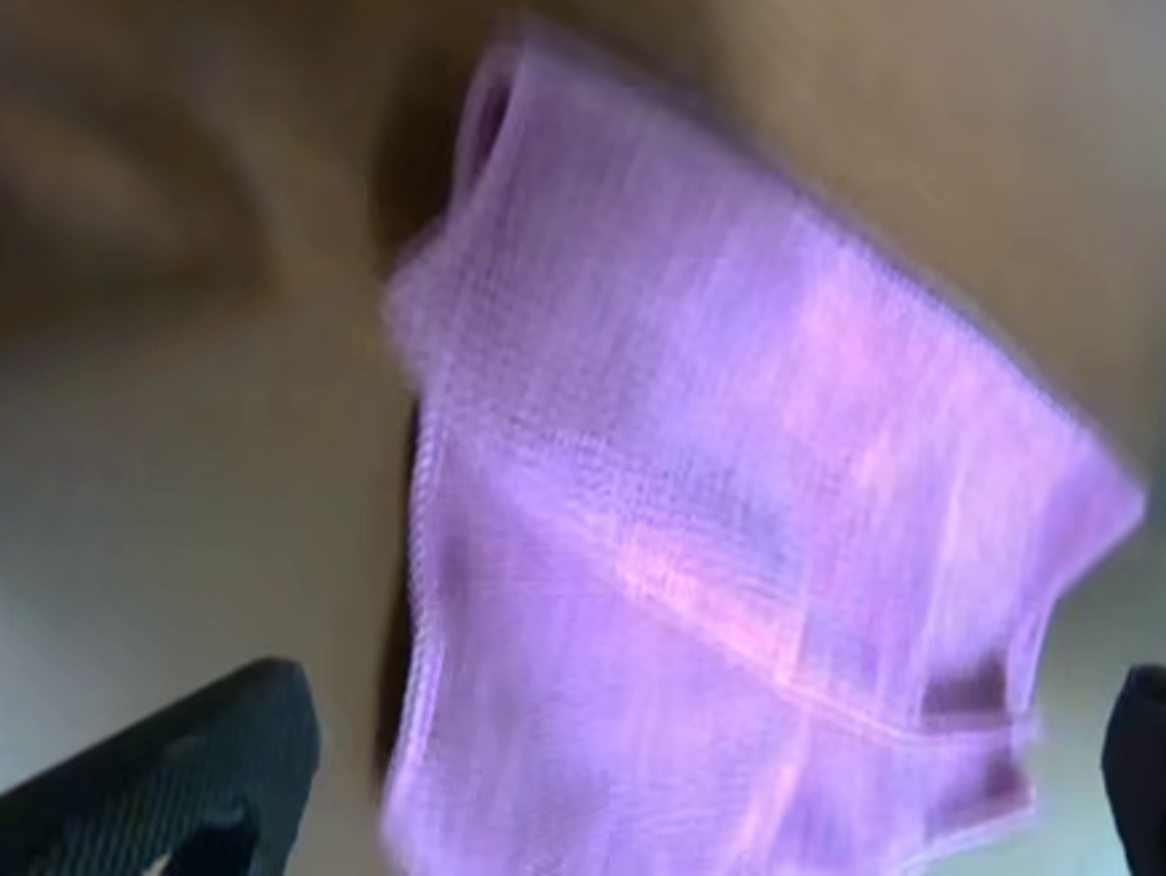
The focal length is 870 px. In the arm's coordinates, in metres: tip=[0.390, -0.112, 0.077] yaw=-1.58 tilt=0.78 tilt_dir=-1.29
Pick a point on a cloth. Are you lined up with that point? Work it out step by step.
Cloth: at (768, 504)
Where the gripper would land if it went straight down: (369, 494)
Error right in the image ≈ 0.093 m
Error up in the image ≈ -0.023 m
Image right, in the arm's axes = (cos(yaw), sin(yaw)) = (cos(-1.58), sin(-1.58)) = (-0.009, -1.000)
Image up, in the arm's axes = (-sin(yaw), cos(yaw)) = (1.000, -0.009)
Move = error right × image right + error up × image up = 0.093 × (-0.009, -1.000) + (-0.023) × (1.000, -0.009) = (-0.024, -0.093) m
New position = tip + move = (0.390, -0.112) + (-0.024, -0.093) = (0.366, -0.205) m
Length of the move = √((-0.024)² + (-0.093)²) = 0.096 m
Lined up (within 0.02 m)? 0.096 ≥ 0.02, so no
